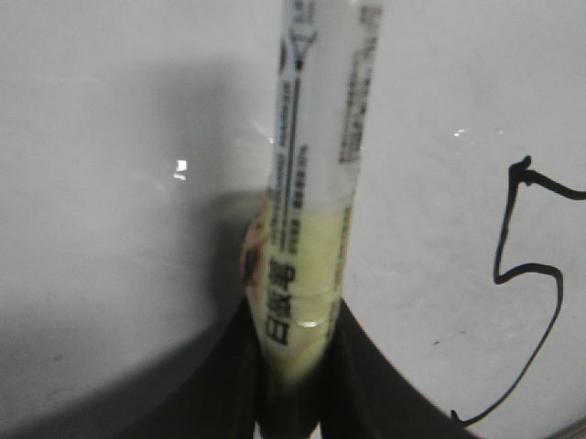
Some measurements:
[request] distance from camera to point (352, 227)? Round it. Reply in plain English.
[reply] Point (352, 227) sits about 12 cm away.
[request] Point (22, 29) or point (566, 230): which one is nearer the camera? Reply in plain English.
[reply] Point (22, 29) is nearer.
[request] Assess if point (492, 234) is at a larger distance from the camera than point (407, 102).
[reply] yes
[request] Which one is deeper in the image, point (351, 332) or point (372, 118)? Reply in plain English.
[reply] Farther: point (372, 118)
